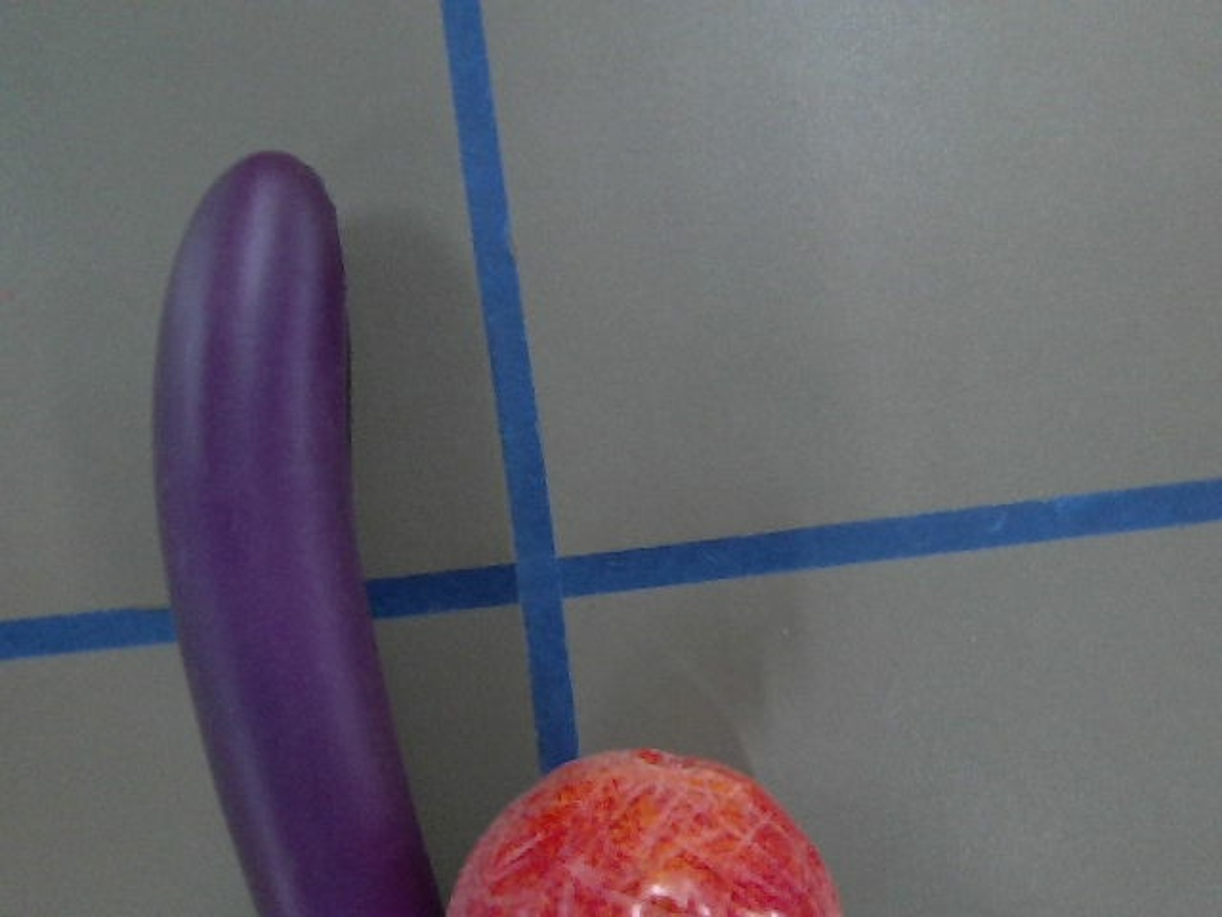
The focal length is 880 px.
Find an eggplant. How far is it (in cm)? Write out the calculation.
Location: (273, 621)
Endpoints: (165, 562), (354, 533)
Apparent size = sqrt((354 - 165)^2 + (562 - 533)^2) = 191 px
True size: about 3.9 cm
Depth = focal length * true size / apparent size = 880 * 3.9 / 191 = 18.0 cm
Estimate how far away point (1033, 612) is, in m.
0.208
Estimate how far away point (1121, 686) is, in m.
0.206
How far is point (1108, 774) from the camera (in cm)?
20.6
